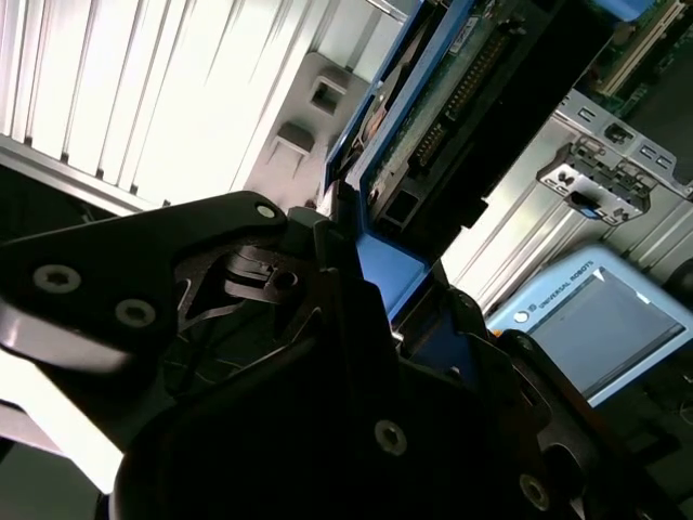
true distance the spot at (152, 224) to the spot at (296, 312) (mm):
38
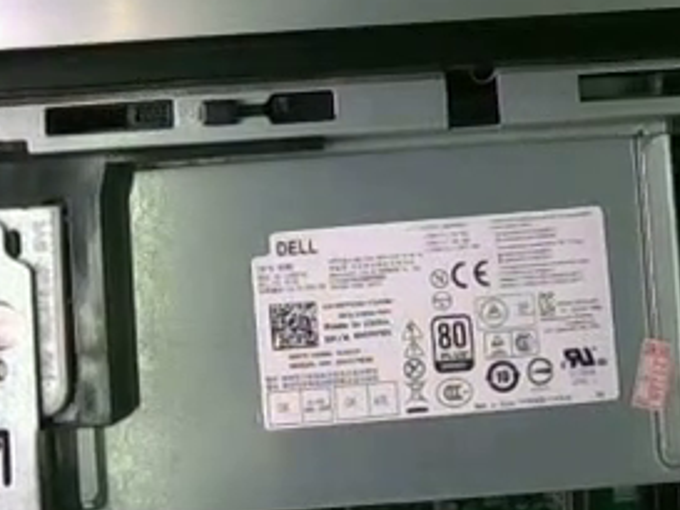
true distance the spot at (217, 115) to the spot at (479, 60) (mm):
56
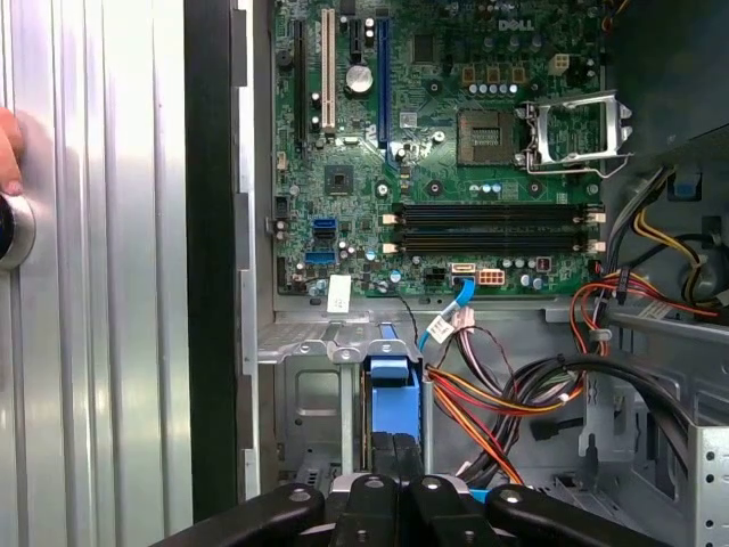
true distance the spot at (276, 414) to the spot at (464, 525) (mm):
284
